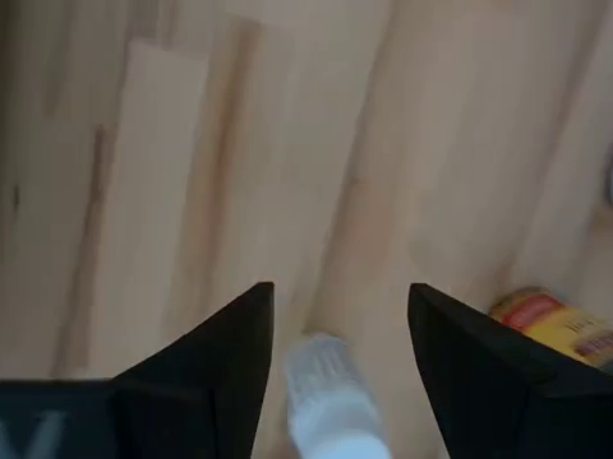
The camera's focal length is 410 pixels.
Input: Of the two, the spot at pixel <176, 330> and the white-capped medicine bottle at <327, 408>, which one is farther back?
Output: I think the spot at pixel <176, 330>.
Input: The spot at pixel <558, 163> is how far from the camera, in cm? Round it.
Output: Estimated at 28 cm.
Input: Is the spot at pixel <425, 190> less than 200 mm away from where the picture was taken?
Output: no
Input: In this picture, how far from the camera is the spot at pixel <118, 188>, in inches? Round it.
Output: The depth is 10 in.
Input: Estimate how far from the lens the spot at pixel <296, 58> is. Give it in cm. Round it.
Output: 24 cm, roughly.
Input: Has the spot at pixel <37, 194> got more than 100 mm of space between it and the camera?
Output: yes
